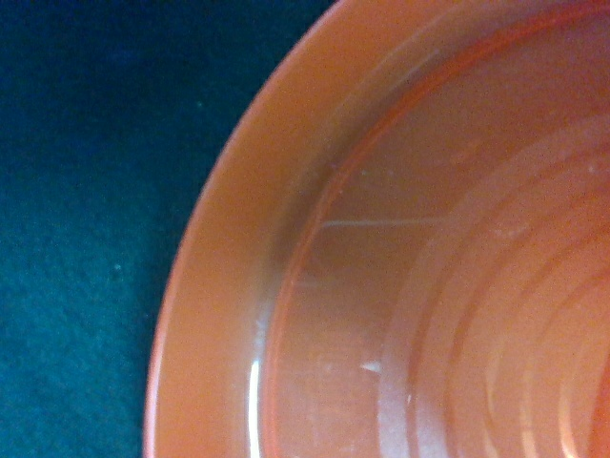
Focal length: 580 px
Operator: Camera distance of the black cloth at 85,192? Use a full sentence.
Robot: In this image, the depth of the black cloth at 85,192 is roughly 111 millimetres.
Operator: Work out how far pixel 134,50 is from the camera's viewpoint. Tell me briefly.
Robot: The z-distance from the camera to pixel 134,50 is 111 millimetres.
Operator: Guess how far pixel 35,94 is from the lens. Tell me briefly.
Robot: By my estimate, pixel 35,94 is 112 millimetres from the camera.
